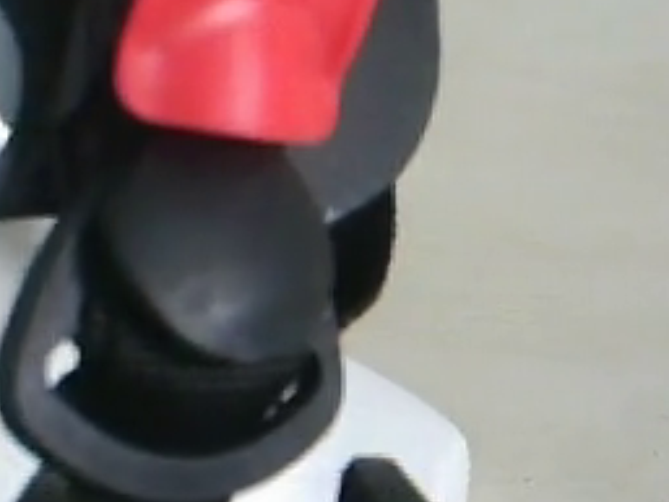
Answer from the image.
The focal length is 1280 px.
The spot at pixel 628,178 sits 47 cm from the camera.
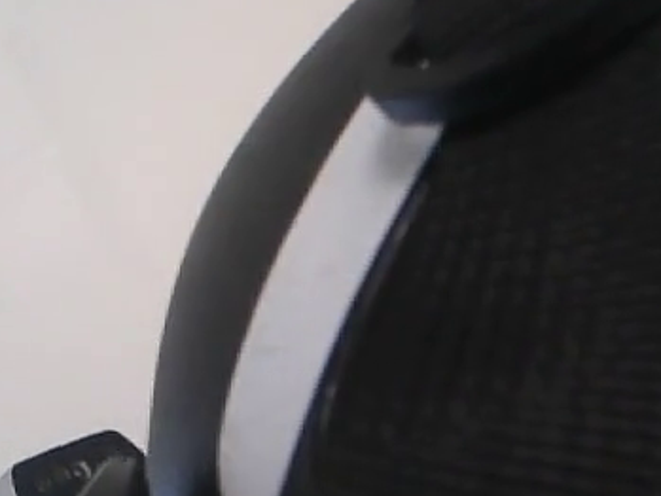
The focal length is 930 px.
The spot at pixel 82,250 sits 76 cm from the camera.
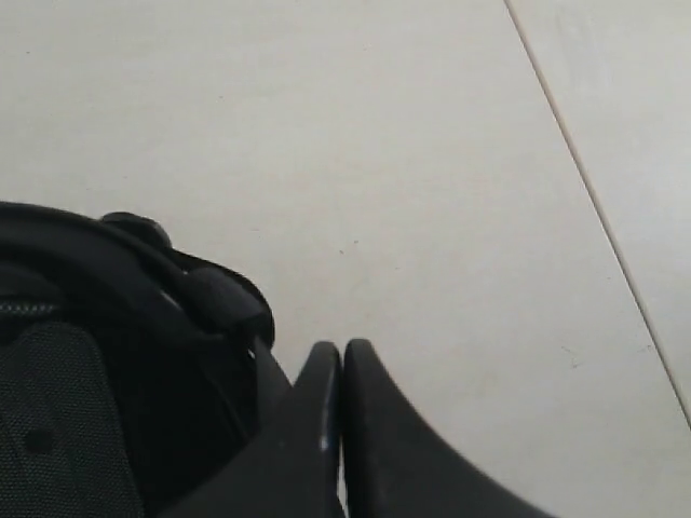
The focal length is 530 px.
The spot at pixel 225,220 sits 35 cm from the camera.
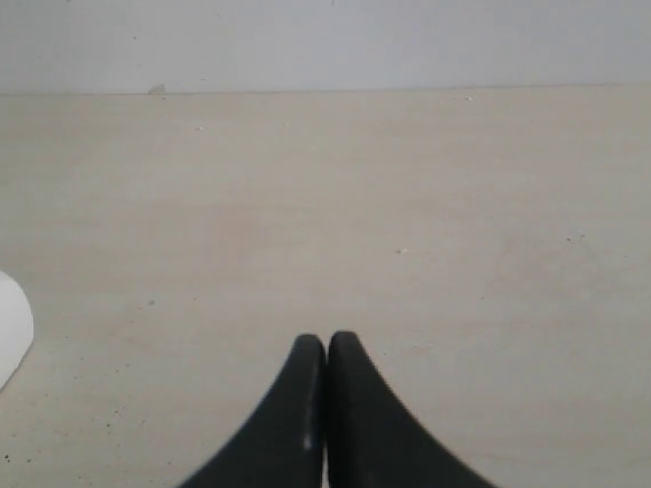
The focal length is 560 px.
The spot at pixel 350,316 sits 37 cm from the camera.
